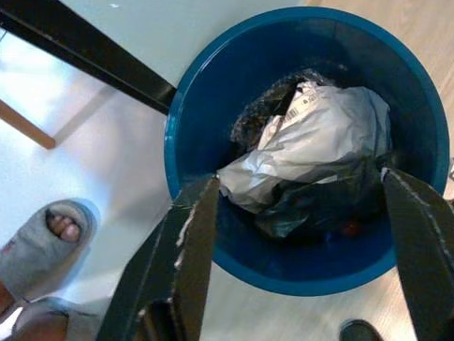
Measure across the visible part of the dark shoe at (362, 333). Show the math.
True span ≈ 5.9 cm
Endpoints: (340, 333), (378, 333)
Span in pixels = 378 − 340 = 38 px
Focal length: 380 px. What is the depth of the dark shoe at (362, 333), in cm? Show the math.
Distance from the camera = focal length × true span ÷ span in pixels = 380 × 5.9 ÷ 38 = 59.0 cm
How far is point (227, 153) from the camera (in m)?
0.581
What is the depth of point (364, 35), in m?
0.426
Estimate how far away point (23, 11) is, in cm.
23.7
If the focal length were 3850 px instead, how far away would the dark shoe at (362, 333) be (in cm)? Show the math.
Distance from the camera = focal length × true span ÷ span in pixels = 3850 × 5.9 ÷ 38 = 597.8 cm
